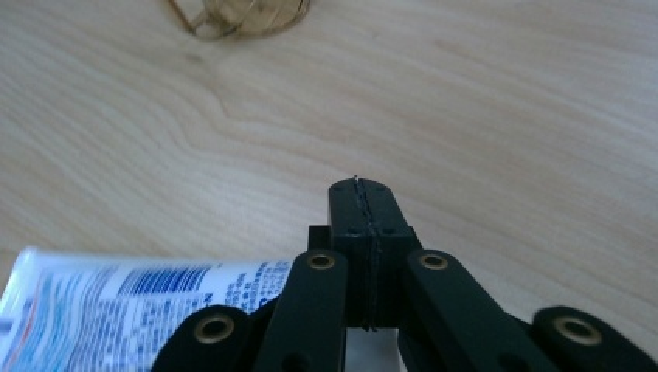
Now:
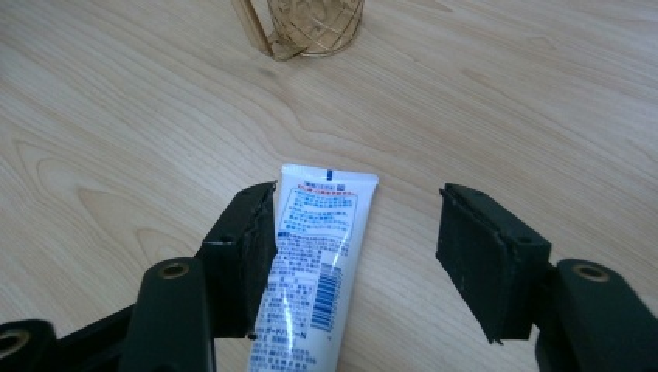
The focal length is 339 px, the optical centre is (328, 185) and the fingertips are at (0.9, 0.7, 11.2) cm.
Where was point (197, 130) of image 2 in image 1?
[98, 125]
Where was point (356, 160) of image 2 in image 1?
[291, 152]
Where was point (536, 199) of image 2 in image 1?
[542, 193]
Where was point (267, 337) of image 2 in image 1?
out of view
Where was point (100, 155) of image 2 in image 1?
out of view
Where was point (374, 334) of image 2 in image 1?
out of view
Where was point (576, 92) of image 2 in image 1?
[585, 57]
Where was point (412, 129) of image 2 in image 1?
[367, 111]
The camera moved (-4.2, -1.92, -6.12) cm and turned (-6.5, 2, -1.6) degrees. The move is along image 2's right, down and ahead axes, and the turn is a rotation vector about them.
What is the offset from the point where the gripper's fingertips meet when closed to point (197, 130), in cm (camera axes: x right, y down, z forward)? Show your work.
Match in image 1: (98, 125)
Lens distortion: small
Corrected for the turn = (98, 125) rotated by (6.5, -2, 1.6) degrees = (76, 75)
Parallax in x = 76 - 197 = -121 px
Pixels from centre = 76 - 328 = -252 px
Depth = (focal length · move right - pixels from centre · move ahead) / parallax = (339 · (-4.2) - (-252) · (-6.12)) / (-121) = (-1423.8 - 1542.24) / (-121) = -2966.04 / (-121) = 24.5 cm
Right of the camera = (x - centre x) · depth / focal length = (197 - 328) · 24.5 / 339 = -9.5 cm
Down from the camera = (y - centre y) · depth / focal length = (130 - 185) · 24.5 / 339 = -4.0 cm
From the fingertips = (right, down, depth) - fingertips = (-9.5, -4.0, 24.5) - (0.9, 0.7, 11.2) = (-10.4, -4.7, 13.3) cm
If I closed now, would that point be between the fingertips? no
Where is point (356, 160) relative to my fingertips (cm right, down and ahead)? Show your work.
Match in image 1: (291, 152)
Lens distortion: small
Corrected for the turn = (291, 152) rotated by (6.5, -2, 1.6) degrees = (280, 111)
Parallax in x = 280 - 356 = -76 px
Pixels from centre = 280 - 328 = -48 px
Depth = (focal length · move right - pixels from centre · move ahead) / parallax = (339 · (-4.2) - (-48) · (-6.12)) / (-76) = (-1423.8 - 293.76) / (-76) = -1717.56 / (-76) = 22.6 cm
Right of the camera = (x - centre x) · depth / focal length = (356 - 328) · 22.6 / 339 = 1.9 cm
Down from the camera = (y - centre y) · depth / focal length = (160 - 185) · 22.6 / 339 = -1.7 cm
From the fingertips = (right, down, depth) - fingertips = (1.9, -1.7, 22.6) - (0.9, 0.7, 11.2) = (1.0, -2.4, 11.4) cm
If I closed now, would that point be between the fingertips? no
